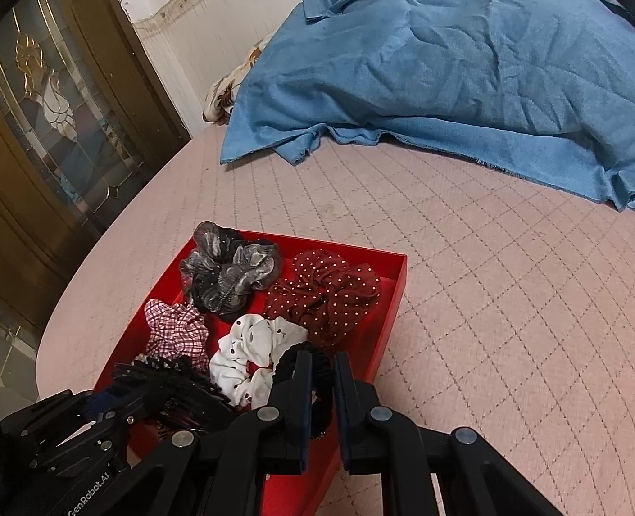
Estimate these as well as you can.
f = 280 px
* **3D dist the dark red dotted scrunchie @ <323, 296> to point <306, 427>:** 13.8 centimetres
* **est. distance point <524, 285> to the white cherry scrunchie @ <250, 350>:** 23.8 centimetres
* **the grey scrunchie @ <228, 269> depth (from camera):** 21.9 centimetres
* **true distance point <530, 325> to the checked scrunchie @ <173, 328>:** 30.2 centimetres
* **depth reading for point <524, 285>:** 19.6 centimetres
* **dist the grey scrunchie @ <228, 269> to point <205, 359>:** 7.8 centimetres
